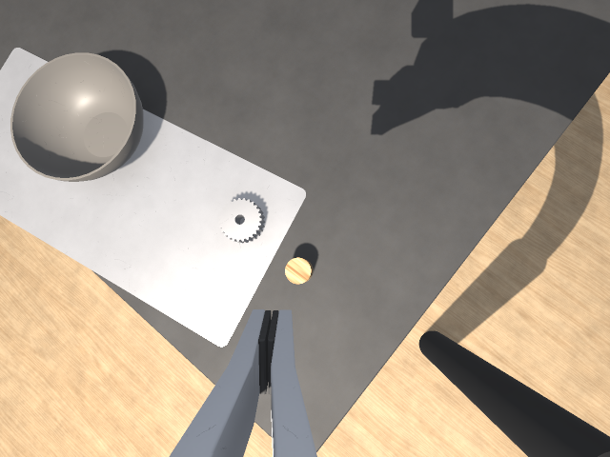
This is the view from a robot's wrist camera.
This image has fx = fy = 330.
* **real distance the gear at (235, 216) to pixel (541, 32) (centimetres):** 48
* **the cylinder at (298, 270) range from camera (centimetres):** 40
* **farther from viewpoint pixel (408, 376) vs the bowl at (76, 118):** pixel (408, 376)
